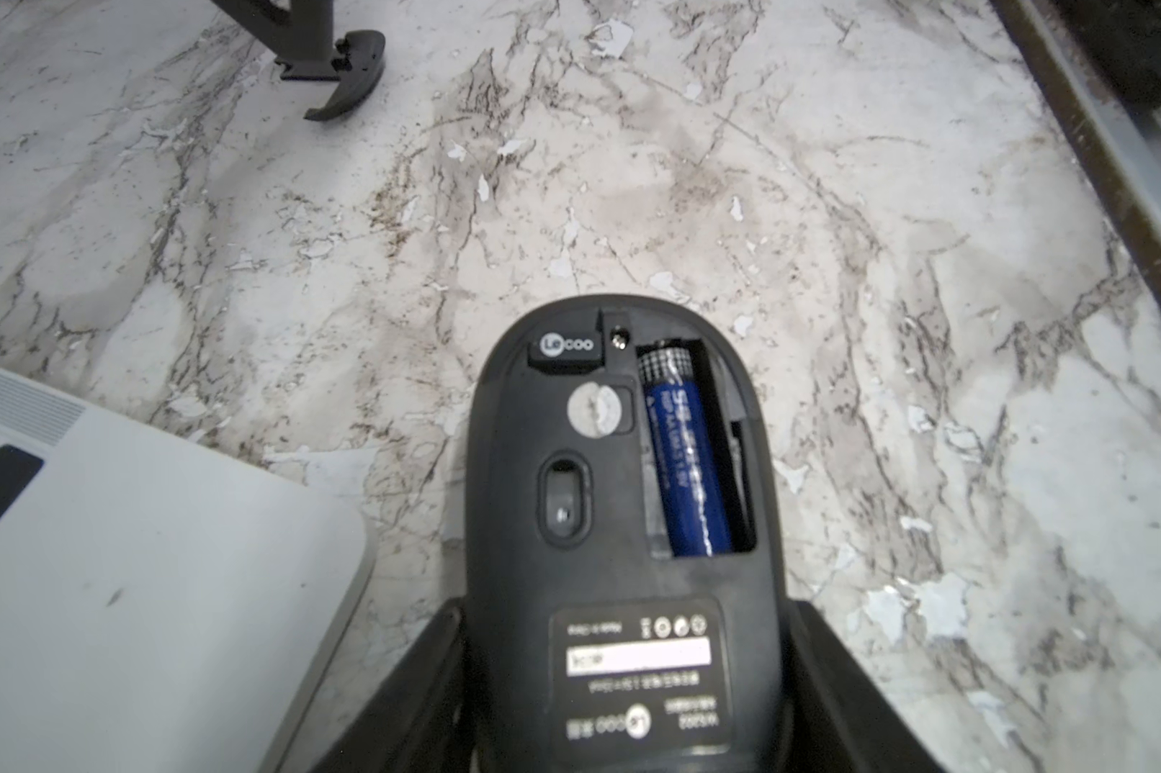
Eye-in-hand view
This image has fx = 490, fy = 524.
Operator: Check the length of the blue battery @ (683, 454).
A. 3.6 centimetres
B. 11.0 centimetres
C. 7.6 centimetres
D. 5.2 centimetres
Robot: A.
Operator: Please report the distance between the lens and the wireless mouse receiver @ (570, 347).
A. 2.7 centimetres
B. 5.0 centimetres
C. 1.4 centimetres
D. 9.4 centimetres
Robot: D.
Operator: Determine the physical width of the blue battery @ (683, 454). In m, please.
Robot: 0.010 metres.
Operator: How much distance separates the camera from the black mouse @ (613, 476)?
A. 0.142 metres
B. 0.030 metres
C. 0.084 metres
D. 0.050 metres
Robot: C.
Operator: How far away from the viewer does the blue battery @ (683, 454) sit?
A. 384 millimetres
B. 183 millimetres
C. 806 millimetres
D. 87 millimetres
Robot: D.
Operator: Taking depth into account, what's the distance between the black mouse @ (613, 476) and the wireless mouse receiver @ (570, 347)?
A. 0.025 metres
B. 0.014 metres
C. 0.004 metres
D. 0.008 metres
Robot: A.
